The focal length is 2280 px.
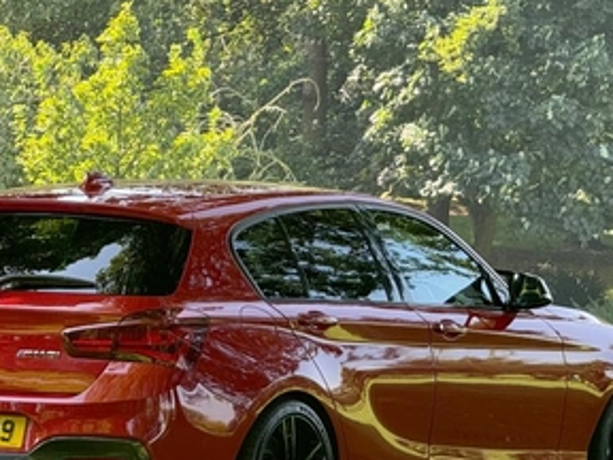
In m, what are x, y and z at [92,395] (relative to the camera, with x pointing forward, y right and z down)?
(9.08, -0.86, 0.66)

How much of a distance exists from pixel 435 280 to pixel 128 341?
2.24m

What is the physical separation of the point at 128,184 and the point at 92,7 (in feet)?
173

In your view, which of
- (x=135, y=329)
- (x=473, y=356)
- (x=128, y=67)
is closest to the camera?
(x=135, y=329)

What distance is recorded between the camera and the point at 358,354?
1002cm

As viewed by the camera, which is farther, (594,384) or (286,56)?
(286,56)

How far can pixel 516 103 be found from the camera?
58.7m

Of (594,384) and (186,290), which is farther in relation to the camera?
(594,384)

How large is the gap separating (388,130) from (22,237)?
171 ft

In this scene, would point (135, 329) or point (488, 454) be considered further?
point (488, 454)

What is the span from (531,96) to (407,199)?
7298 millimetres

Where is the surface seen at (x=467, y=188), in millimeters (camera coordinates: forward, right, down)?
(59965, 4214, -1086)

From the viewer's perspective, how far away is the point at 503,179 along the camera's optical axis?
59.0 metres

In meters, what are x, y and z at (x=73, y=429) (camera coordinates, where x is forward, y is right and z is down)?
(9.06, -0.93, 0.79)

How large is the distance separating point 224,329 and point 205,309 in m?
0.11

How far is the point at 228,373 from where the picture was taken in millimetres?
9239

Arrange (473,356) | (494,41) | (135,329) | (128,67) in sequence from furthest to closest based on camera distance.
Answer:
(494,41) > (128,67) > (473,356) > (135,329)

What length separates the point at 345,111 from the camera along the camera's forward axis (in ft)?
214

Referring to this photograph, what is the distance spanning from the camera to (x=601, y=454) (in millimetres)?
11877

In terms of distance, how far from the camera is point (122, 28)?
4441 centimetres

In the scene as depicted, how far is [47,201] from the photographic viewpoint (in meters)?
9.77

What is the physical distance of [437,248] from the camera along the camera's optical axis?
1107 centimetres

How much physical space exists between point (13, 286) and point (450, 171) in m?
50.4
